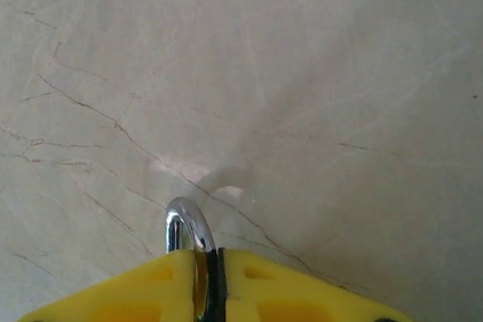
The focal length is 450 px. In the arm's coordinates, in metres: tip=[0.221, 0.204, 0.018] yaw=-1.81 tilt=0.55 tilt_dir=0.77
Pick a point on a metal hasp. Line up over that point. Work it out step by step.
Metal hasp: pixel (185, 219)
Where the gripper would land: (228, 252)
Offset right in the picture ≈ -0.008 m
Offset up in the picture ≈ 0.008 m
Picture right, in the arm's axes = (cos(yaw), sin(yaw)) = (cos(-1.81), sin(-1.81)) = (-0.237, -0.972)
Picture up, in the arm's axes = (-sin(yaw), cos(yaw)) = (0.972, -0.237)
Move = offset right × picture right + offset up × picture up = -0.008 × (-0.237, -0.972) + 0.008 × (0.972, -0.237) = (0.010, 0.006) m
New position = tip + move = (0.221, 0.204) + (0.010, 0.006) = (0.231, 0.210) m
Length of the move = √(0.010² + 0.006²) = 0.012 m
Lined up already (within 0.02 m)? 0.012 < 0.02, so yes
